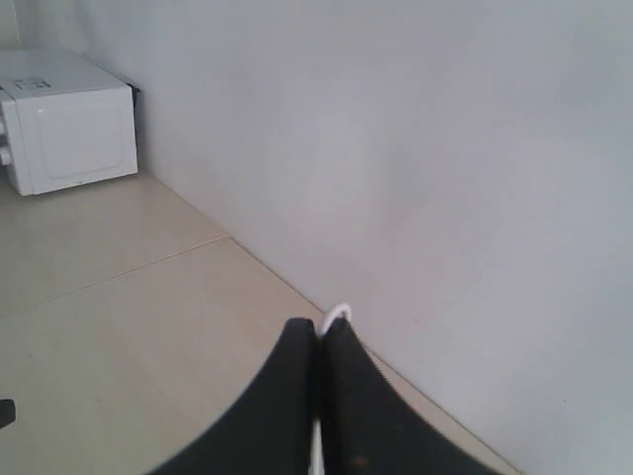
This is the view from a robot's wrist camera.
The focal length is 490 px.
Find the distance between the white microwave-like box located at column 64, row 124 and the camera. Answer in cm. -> 117.0 centimetres.
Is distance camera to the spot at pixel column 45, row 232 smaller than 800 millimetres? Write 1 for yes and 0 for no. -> 0
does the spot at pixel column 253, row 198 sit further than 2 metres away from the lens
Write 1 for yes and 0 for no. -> 0
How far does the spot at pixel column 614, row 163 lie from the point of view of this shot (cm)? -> 52.1 centimetres.
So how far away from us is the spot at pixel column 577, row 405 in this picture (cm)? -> 64.1 centimetres.
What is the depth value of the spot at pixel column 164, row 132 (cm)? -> 126.9 centimetres.
